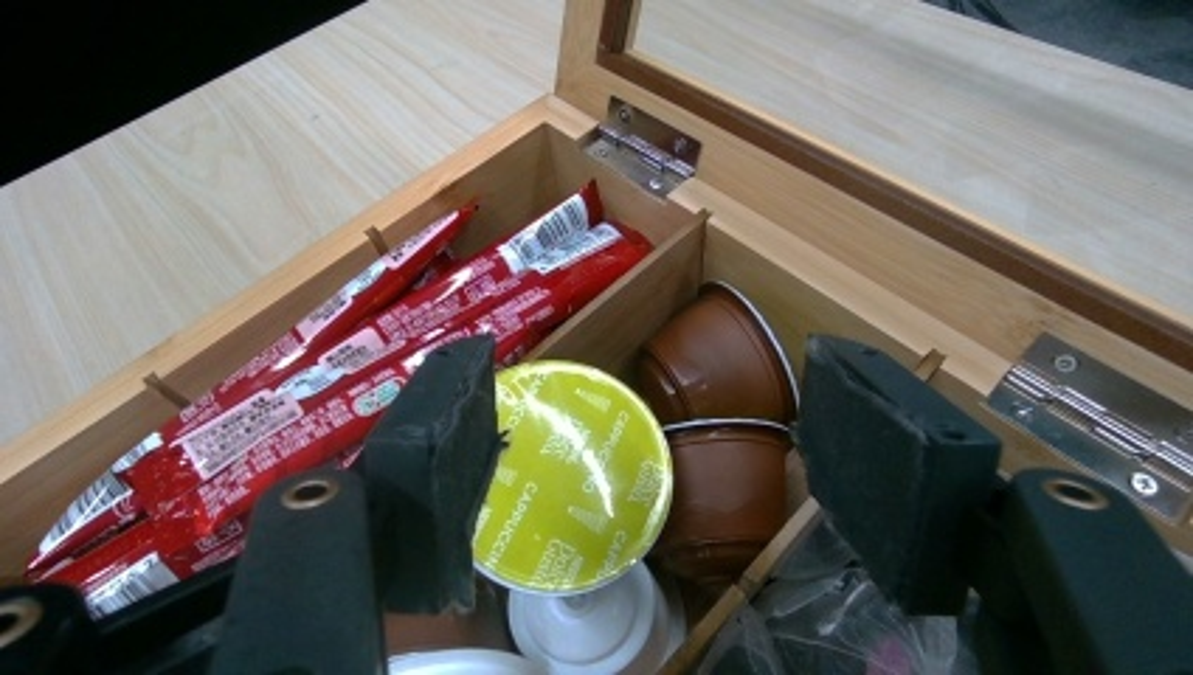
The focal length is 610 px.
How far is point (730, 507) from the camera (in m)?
0.147
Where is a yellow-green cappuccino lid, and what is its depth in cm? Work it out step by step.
Position in the image: (578, 502)
Opposite edges: (561, 592), (594, 369)
Apparent size = sqrt((594 - 561)^2 + (592 - 369)^2) = 225 px
Actual size: about 5.1 cm
Distance from the camera = focal length * actual size / apparent size = 610 * 5.1 / 225 = 13.8 cm
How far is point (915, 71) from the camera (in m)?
0.316
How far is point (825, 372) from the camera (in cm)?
8.3
